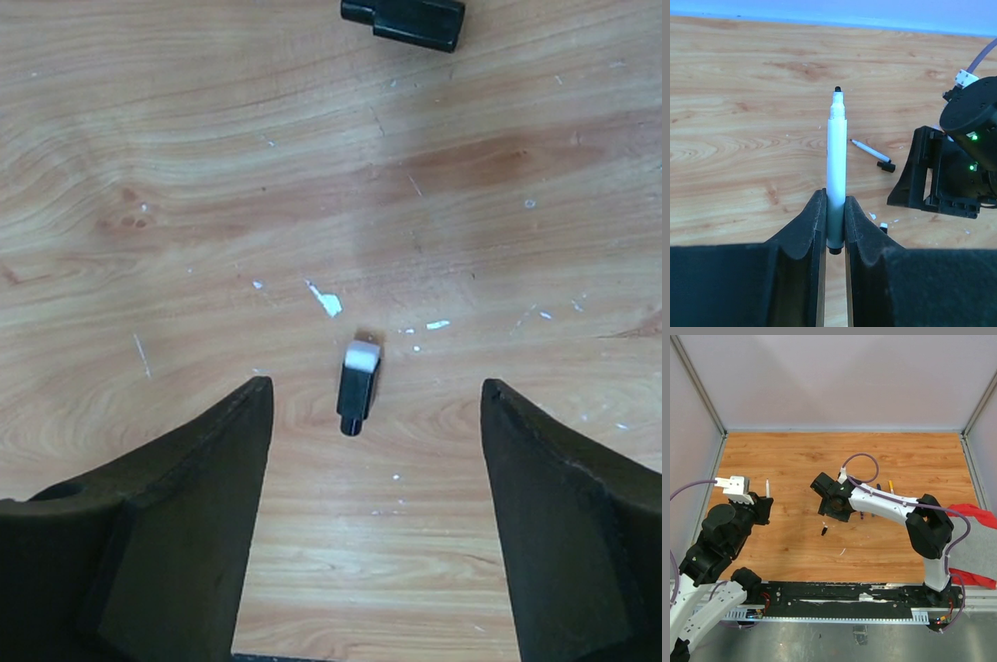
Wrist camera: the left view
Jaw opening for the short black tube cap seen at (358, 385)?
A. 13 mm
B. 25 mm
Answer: A. 13 mm
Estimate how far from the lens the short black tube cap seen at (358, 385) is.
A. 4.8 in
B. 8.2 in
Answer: B. 8.2 in
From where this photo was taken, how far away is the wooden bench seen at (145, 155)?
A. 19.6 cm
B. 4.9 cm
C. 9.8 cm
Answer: A. 19.6 cm
